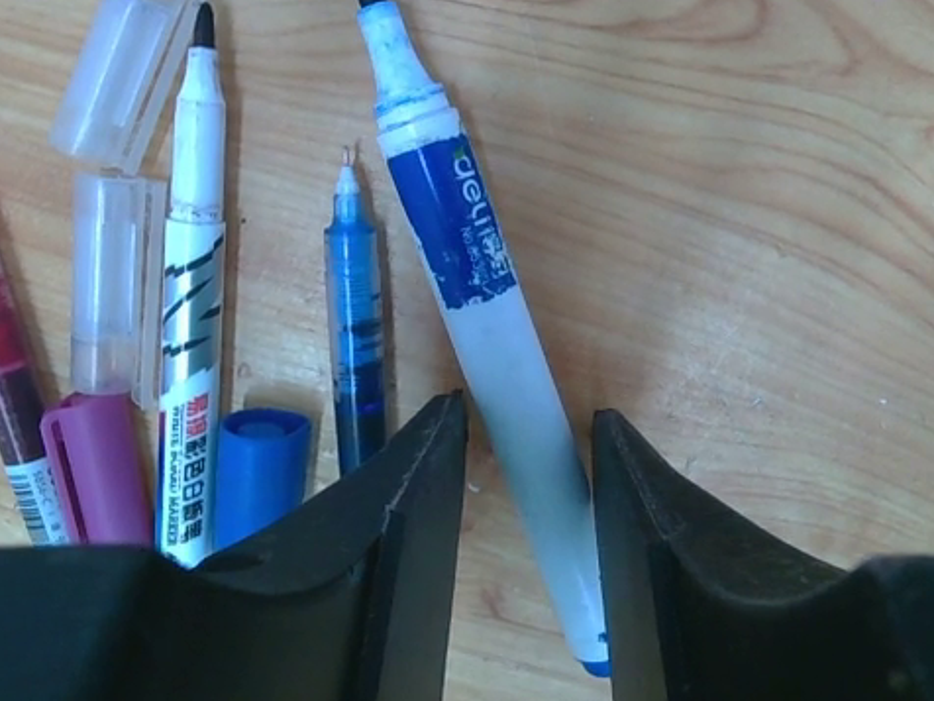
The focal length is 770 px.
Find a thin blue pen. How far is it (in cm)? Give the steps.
Position in the image: (356, 338)
Opposite edges: (329, 313), (386, 310)
Size in the image = √((386 − 329)² + (313 − 310)²) = 57 px
Physical size ≈ 1.0 cm
Depth = focal length × physical size ÷ size in the image = 770 × 1.0 ÷ 57 = 13.5 cm
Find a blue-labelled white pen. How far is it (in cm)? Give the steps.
Position in the image: (481, 319)
Opposite edges: (448, 332), (526, 303)
Size in the image = √((526 − 448)² + (332 − 303)²) = 83 px
Physical size ≈ 1.4 cm
Depth = focal length × physical size ÷ size in the image = 770 × 1.4 ÷ 83 = 13.0 cm
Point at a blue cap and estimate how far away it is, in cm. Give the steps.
Position in the image: (259, 464)
Opposite edges: (216, 477), (306, 481)
Size in the image = √((306 − 216)² + (481 − 477)²) = 90 px
Physical size ≈ 1.6 cm
Depth = focal length × physical size ÷ size in the image = 770 × 1.6 ÷ 90 = 13.7 cm
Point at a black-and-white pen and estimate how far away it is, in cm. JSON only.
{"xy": [195, 279], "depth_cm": 13.5}
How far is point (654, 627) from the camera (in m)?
0.07
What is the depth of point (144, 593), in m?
0.04
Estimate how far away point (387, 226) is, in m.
0.14
